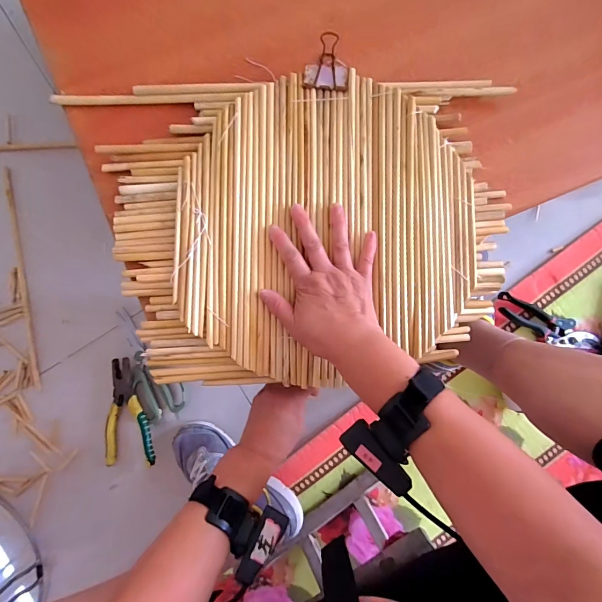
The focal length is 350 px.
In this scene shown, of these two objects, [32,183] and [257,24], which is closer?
[257,24]

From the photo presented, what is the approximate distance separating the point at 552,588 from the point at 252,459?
277 millimetres

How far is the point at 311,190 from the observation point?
1.295 feet

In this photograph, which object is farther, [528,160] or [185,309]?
[528,160]

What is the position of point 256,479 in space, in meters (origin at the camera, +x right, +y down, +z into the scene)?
(-0.049, 0.197, 0.389)

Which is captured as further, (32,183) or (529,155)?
(32,183)

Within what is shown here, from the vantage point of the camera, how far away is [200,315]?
1.271 ft

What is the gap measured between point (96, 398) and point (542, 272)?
838 mm

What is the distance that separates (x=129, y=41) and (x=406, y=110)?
1.098 ft

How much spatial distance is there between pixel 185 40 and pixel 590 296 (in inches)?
29.68

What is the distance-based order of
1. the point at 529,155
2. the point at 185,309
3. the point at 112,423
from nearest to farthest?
the point at 185,309
the point at 529,155
the point at 112,423

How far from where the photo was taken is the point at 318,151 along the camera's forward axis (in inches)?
15.55

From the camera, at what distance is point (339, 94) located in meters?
0.395

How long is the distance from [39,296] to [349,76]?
0.640 m

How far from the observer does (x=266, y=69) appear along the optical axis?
1.359 feet

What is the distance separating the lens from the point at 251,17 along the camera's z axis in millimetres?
423

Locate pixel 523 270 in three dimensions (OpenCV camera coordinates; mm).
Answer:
(405, -55, 641)

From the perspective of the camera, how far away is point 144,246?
0.400 meters

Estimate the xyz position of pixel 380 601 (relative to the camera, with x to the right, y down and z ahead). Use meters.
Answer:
(0.074, 0.283, 0.331)

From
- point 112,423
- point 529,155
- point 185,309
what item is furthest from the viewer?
point 112,423

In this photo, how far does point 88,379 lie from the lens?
2.091 feet

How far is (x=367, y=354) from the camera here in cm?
32.7

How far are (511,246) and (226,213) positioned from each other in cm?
54.0
